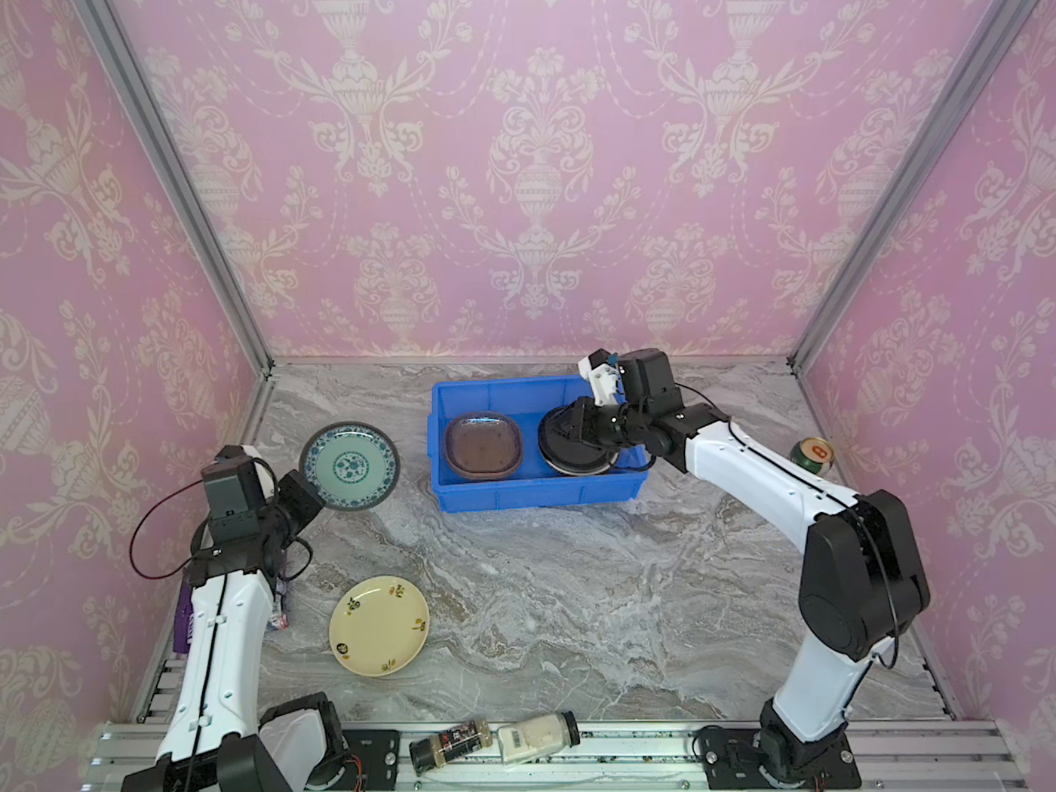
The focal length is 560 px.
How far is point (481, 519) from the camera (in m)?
0.996
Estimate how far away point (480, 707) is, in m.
0.803
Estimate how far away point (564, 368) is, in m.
1.230
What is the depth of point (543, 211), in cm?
99.5
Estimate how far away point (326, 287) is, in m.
1.122
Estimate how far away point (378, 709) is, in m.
0.802
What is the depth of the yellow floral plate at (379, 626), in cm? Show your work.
True size ~ 15.3 cm
Opposite edges: (379, 575), (379, 678)
Size in pixels = 678 - 575 = 103 px
Depth = focal length * true size / size in pixels = 560 * 15.3 / 103 = 83.2 cm
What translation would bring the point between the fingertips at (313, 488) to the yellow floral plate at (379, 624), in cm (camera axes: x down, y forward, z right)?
21.5, 2.4, 9.3
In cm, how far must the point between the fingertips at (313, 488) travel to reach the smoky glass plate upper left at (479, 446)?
32.7
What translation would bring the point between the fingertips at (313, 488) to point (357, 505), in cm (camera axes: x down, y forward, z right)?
2.7, 0.6, 6.5
